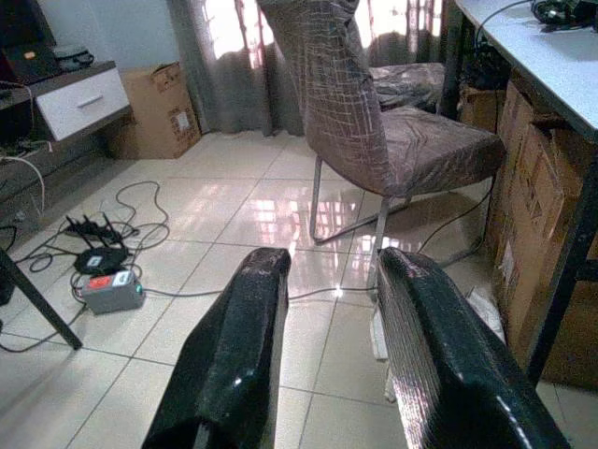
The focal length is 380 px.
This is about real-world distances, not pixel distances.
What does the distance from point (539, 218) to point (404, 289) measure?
0.763 meters

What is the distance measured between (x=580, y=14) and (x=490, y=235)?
598 mm

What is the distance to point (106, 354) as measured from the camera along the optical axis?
1067mm

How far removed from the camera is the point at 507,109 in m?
0.972

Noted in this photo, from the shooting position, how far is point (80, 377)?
101.5cm

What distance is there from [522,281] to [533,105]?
1.237 ft

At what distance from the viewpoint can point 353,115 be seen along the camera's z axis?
805 millimetres

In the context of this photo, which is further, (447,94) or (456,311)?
(447,94)

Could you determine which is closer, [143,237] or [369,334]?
[369,334]

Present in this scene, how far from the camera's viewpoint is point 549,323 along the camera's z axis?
2.018 ft

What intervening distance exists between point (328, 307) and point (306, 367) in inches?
7.85

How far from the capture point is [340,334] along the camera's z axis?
3.380ft

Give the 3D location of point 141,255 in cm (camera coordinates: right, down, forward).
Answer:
(-60.3, 11.2, 141.4)

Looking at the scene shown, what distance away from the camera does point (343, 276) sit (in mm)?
1201

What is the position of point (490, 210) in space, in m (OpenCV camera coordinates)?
(0.575, -0.049, 1.150)

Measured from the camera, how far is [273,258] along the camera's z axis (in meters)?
0.087

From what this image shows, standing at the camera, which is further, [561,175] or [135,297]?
[135,297]

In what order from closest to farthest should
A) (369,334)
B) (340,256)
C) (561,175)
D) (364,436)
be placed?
(561,175), (364,436), (369,334), (340,256)

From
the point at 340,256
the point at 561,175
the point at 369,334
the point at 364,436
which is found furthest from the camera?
the point at 340,256

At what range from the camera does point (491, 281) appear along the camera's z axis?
1082 mm

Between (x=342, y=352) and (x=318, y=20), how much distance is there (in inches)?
30.40

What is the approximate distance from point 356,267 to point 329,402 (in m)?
0.447

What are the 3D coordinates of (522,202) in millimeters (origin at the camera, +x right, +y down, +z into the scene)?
(480, -51, 816)
